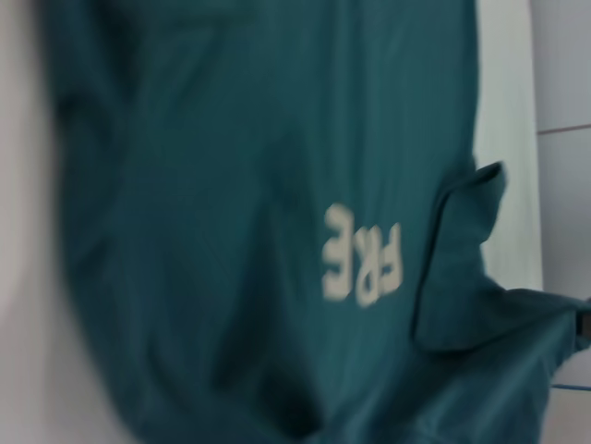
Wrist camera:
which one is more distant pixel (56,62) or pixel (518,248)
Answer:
Pixel (518,248).
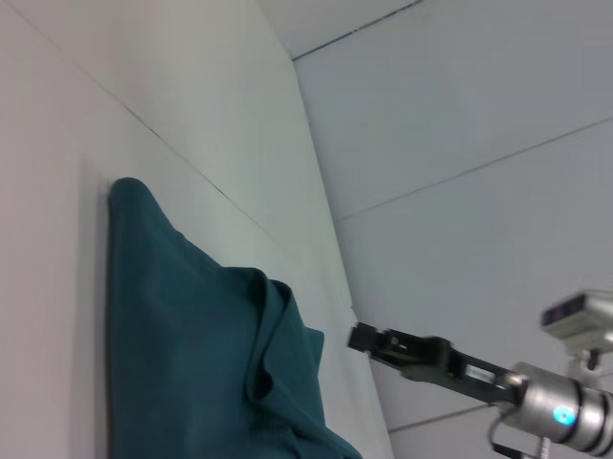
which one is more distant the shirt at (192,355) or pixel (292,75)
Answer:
Pixel (292,75).
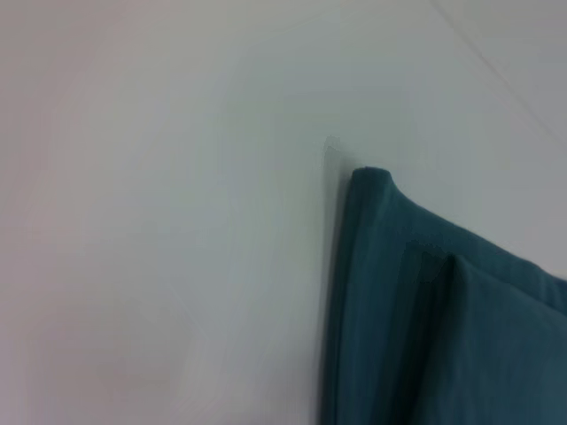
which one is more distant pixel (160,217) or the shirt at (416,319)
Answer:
The shirt at (416,319).
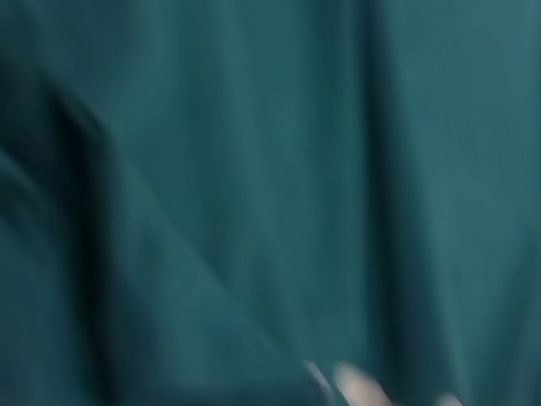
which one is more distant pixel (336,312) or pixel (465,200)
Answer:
Pixel (465,200).
